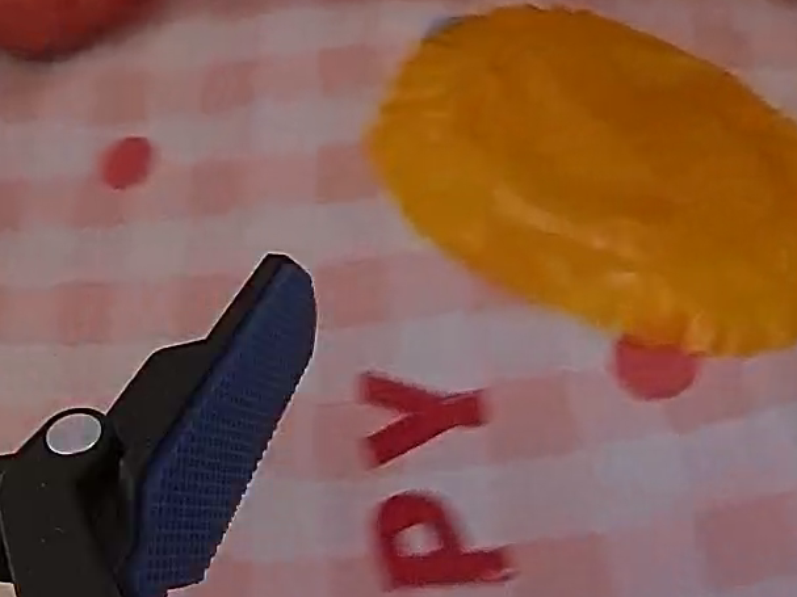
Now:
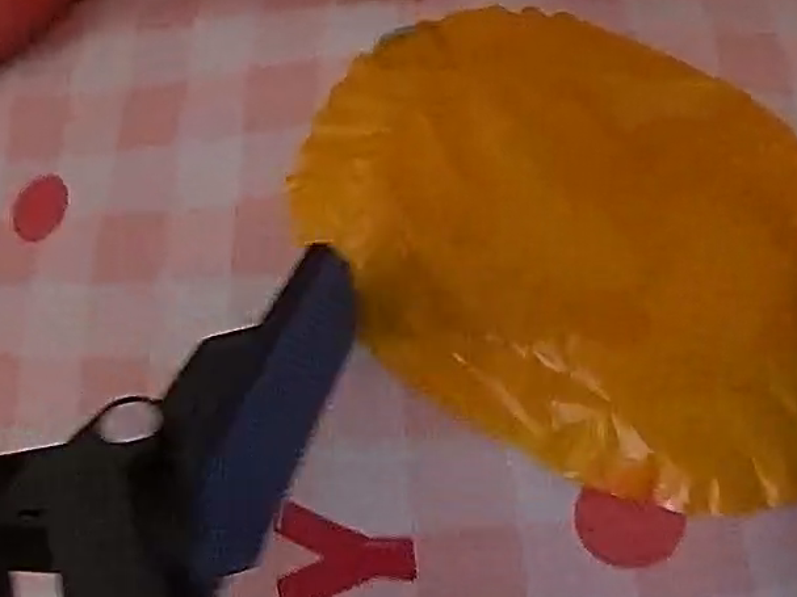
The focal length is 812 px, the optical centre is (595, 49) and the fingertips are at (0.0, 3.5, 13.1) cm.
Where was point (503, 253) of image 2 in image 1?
[552, 171]
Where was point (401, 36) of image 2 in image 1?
[451, 24]
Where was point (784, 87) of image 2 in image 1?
[751, 65]
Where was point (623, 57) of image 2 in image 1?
[630, 40]
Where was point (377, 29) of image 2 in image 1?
[428, 19]
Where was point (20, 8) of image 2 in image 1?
out of view
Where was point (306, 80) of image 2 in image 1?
[370, 57]
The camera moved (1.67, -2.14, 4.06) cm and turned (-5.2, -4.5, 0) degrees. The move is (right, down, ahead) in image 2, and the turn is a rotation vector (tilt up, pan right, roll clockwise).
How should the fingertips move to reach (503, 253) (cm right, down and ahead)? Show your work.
Same point in image 1: (552, 171)
Lens distortion: small
Without the rotation = (552, 171) rotated by (5.2, 4.5, 0) degrees = (616, 96)
Disparity in y = 96 - 253 = -157 px
Pixels from centre = 96 - 49 = 47 px
Depth = (focal length · move down - pixels from centre · move ahead) / disparity = (812 · (-2.14) - 47 · 4.06) / (-157) = (-1737.68 - 190.82) / (-157) = -1928.5 / (-157) = 12.3 cm
Right of the camera = (x - centre x) · depth / focal length = (503 - 595) · 12.3 / 812 = -1.4 cm
Down from the camera = (y - centre y) · depth / focal length = (253 - 49) · 12.3 / 812 = 3.1 cm
From the fingertips = (right, down, depth) - fingertips = (-1.4, 3.1, 12.3) - (0.0, 3.5, 13.1) = (-1.4, -0.4, -0.8) cm
Is that point where the fingertips would close? yes
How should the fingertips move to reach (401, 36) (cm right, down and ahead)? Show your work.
Same point in image 1: (451, 24)
Lens distortion: small
Without the rotation = (451, 24) rotated by (5.2, 4.5, 0) degrees = (515, -50)
Disparity in x = 515 - 401 = 114 px
Pixels from centre = 515 - 595 = -80 px
Depth = (focal length · move right - pixels from centre · move ahead) / disparity = (812 · 1.67 - (-80) · 4.06) / 114 = (1356.04 - (-324.8)) / 114 = 1680.84 / 114 = 14.7 cm
Right of the camera = (x - centre x) · depth / focal length = (401 - 595) · 14.7 / 812 = -3.5 cm
Down from the camera = (y - centre y) · depth / focal length = (36 - 49) · 14.7 / 812 = -0.2 cm
From the fingertips = (right, down, depth) - fingertips = (-3.5, -0.2, 14.7) - (0.0, 3.5, 13.1) = (-3.5, -3.7, 1.6) cm
Is that point where the fingertips would close? no
